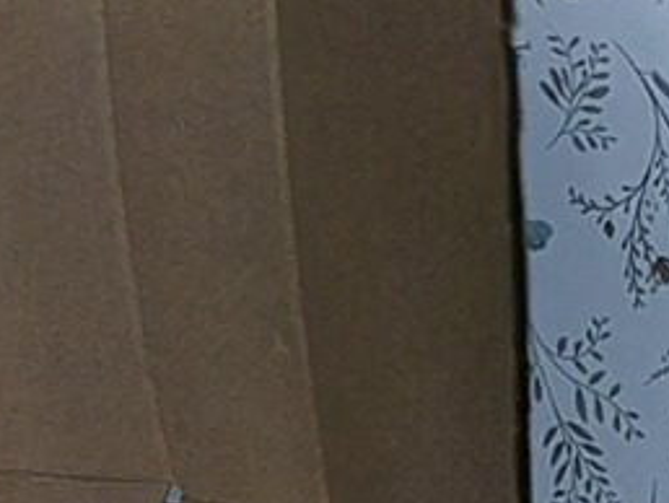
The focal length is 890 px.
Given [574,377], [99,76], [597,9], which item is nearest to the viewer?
[99,76]

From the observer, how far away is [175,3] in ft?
0.653

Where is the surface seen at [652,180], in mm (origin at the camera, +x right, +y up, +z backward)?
(131, 30, -349)

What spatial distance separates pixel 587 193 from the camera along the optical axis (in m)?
0.339

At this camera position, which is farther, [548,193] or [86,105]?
[548,193]

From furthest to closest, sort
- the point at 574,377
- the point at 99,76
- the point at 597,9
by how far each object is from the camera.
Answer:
1. the point at 597,9
2. the point at 574,377
3. the point at 99,76

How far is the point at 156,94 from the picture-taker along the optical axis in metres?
0.207

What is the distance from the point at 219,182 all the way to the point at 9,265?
6.5cm

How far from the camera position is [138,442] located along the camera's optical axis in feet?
0.773

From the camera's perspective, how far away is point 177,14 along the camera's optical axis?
0.655 feet

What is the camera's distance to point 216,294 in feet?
0.716

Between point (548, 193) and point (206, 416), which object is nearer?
point (206, 416)

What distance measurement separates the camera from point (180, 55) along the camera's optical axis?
20.3cm

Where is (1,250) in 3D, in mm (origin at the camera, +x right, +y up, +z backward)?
(-89, 0, -225)

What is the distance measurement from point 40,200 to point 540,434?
0.196m

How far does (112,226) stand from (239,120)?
4.5cm

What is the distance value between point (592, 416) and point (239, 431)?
156 mm

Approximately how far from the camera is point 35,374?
23.3 cm

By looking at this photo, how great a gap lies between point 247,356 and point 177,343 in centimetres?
1.9

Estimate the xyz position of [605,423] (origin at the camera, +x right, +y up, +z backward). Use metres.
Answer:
(0.103, -0.067, -0.324)

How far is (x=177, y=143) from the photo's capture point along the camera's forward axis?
0.688ft

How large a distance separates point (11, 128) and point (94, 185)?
0.027 m
